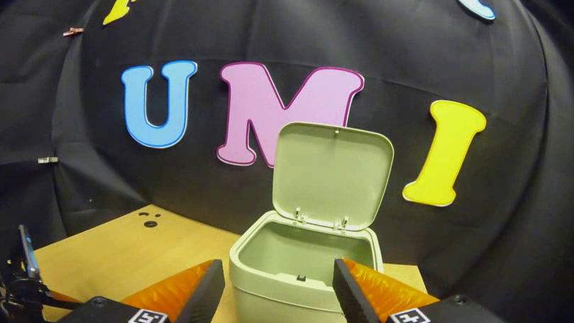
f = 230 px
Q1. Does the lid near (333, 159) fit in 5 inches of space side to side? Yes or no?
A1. No

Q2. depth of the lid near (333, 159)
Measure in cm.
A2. It's 35.0 centimeters away.

